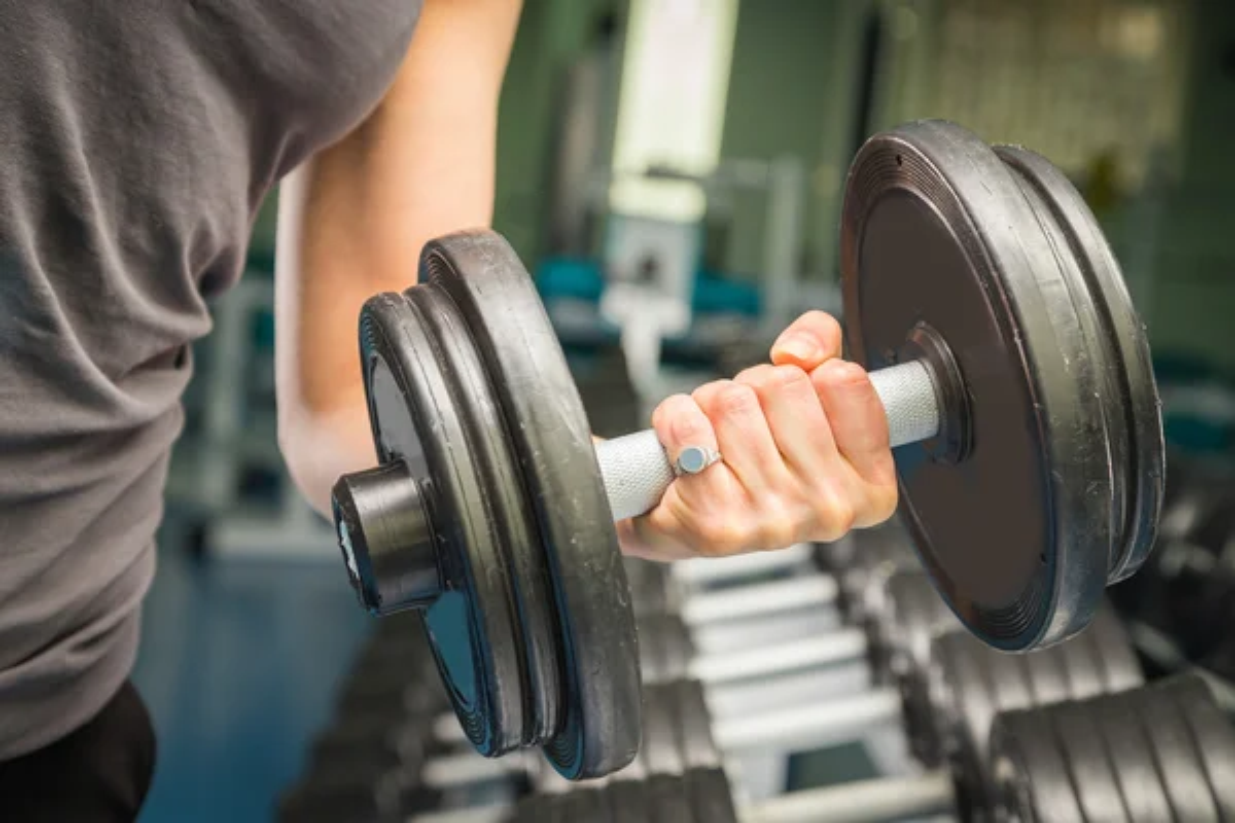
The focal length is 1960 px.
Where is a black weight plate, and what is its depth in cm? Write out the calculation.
Pixel: (554, 498)
Opposite edges: (484, 231), (624, 762)
Apparent size = sqrt((624 - 484)^2 + (762 - 231)^2) = 549 px
Physical size: about 19.3 cm
Depth = focal length * physical size / apparent size = 1960 * 19.3 / 549 = 68.9 cm
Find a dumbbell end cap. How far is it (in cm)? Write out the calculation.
Pixel: (385, 540)
Opposite edges: (367, 470), (404, 607)
Apparent size = sqrt((404 - 367)^2 + (607 - 470)^2) = 142 px
Physical size: about 5.3 cm
Depth = focal length * physical size / apparent size = 1960 * 5.3 / 142 = 73.2 cm
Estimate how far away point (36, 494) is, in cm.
76.4
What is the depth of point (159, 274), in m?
0.790
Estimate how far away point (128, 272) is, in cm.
77.5
